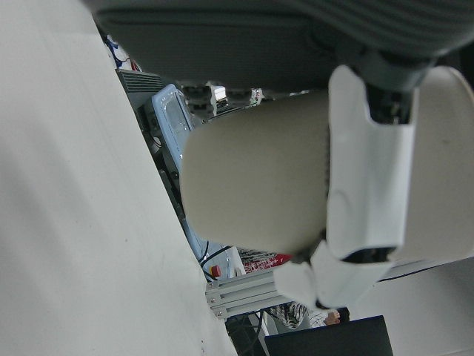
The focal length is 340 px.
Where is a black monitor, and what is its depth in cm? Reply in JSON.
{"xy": [364, 337], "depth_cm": 86.5}
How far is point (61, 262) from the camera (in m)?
0.295
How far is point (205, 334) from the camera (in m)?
0.564
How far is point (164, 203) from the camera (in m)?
0.558
